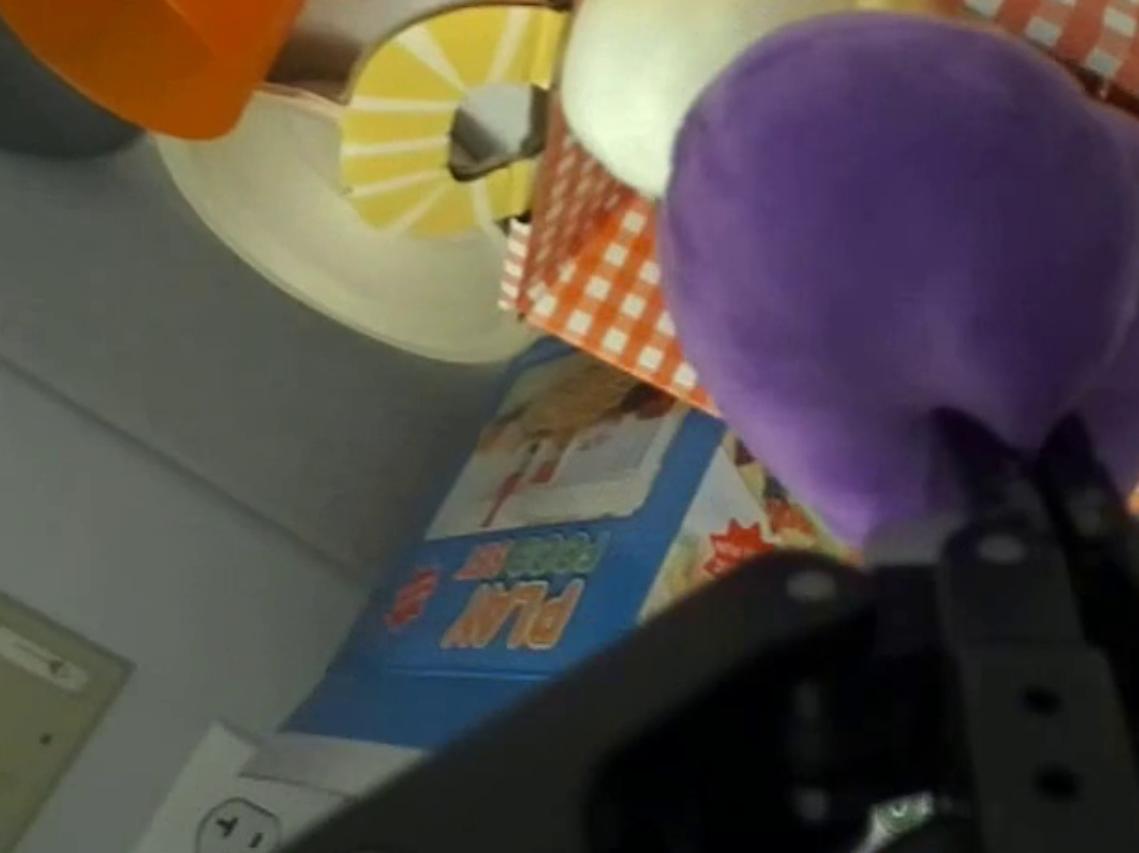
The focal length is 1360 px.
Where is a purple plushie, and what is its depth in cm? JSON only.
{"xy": [922, 223], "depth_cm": 15.2}
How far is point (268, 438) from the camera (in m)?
0.634
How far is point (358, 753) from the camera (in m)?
0.460
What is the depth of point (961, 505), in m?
0.141
